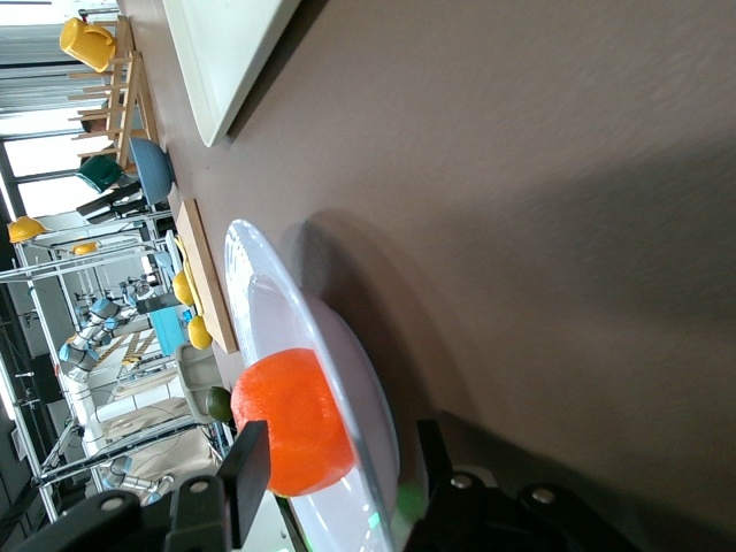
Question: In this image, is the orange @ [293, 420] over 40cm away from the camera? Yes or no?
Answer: No

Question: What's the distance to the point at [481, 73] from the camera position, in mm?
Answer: 101mm

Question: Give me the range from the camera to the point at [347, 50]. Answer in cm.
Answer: 15.2cm

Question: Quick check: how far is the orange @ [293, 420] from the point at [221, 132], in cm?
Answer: 21.3cm

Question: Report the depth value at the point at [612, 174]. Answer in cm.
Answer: 8.0cm

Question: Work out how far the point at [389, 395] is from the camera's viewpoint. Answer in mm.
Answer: 198mm

